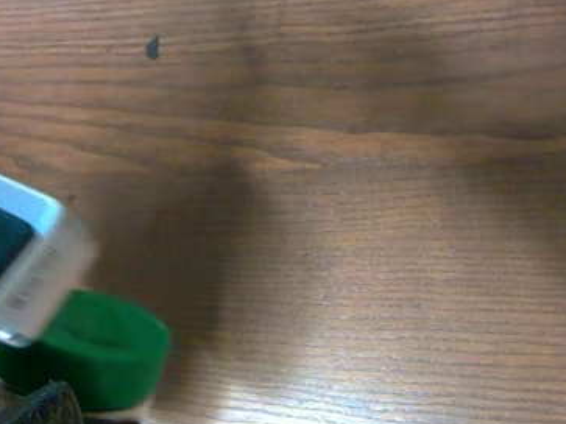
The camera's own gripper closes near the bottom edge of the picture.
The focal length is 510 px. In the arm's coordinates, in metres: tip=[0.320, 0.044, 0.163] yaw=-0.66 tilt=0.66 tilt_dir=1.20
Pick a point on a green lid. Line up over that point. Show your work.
Green lid: at (100, 348)
Where the gripper would land: (398, 370)
Offset right in the picture ≈ -0.108 m
Offset up in the picture ≈ 0.011 m
Picture right, in the arm's axes = (cos(yaw), sin(yaw)) = (cos(-0.66), sin(-0.66)) = (0.790, -0.613)
Picture up, in the arm's axes = (-sin(yaw), cos(yaw)) = (0.613, 0.790)
Move = offset right × picture right + offset up × picture up = -0.108 × (0.790, -0.613) + 0.011 × (0.613, 0.790) = (-0.079, 0.075) m
Target = tip + move = (0.320, 0.044) + (-0.079, 0.075) = (0.241, 0.119) m
Distance to move = √((-0.079)² + 0.075²) = 0.109 m
Already lined up (within 0.02 m)? 0.109 ≥ 0.02, so no
